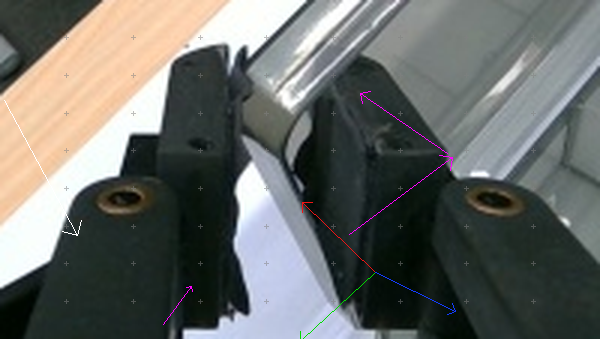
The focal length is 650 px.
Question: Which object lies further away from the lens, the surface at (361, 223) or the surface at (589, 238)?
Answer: surface at (589, 238)

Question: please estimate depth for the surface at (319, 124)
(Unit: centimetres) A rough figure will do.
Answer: 10

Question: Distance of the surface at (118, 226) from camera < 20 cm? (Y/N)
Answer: Y

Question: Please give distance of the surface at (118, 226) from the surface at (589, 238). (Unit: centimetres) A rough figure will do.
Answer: 21

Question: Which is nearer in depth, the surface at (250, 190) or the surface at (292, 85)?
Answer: surface at (292, 85)

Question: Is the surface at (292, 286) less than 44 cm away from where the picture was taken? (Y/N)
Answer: Y

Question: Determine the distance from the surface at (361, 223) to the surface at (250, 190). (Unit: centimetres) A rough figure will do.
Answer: 20

